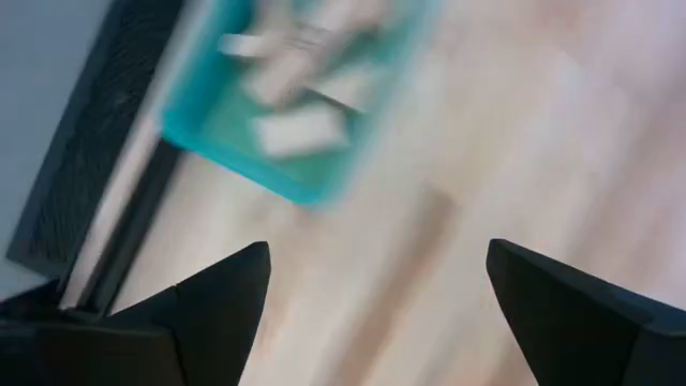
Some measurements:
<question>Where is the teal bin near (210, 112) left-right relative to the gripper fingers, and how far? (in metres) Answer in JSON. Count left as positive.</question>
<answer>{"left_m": 0.111}</answer>
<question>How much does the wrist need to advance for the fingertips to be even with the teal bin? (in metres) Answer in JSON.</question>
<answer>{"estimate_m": 0.164}</answer>
